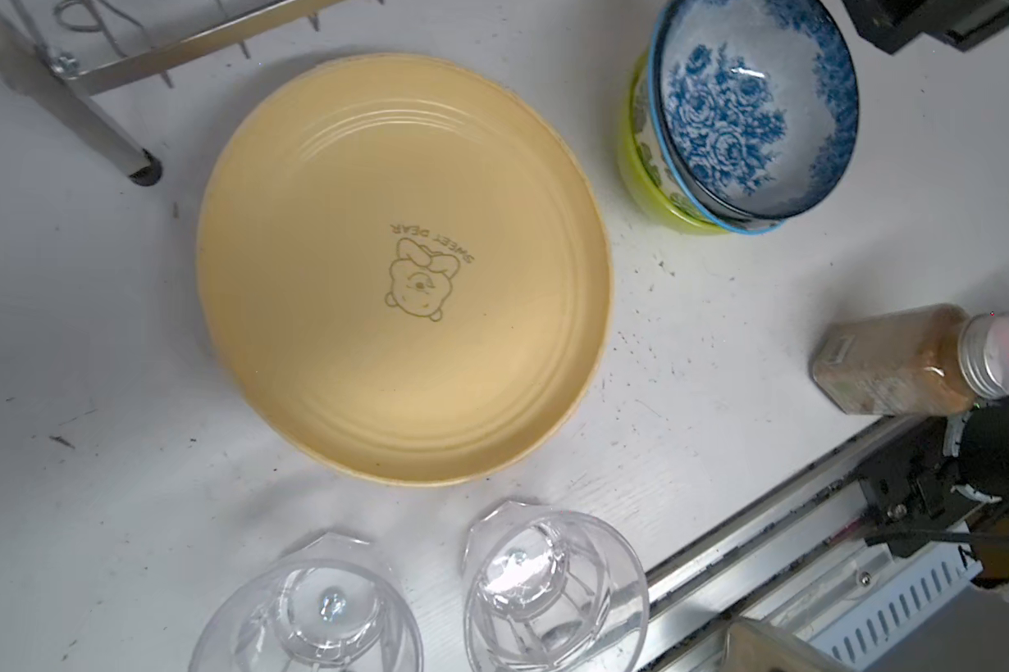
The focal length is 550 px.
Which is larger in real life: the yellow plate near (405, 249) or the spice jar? The yellow plate.
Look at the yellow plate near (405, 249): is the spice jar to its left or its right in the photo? Right.
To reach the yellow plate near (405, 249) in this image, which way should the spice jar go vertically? Up.
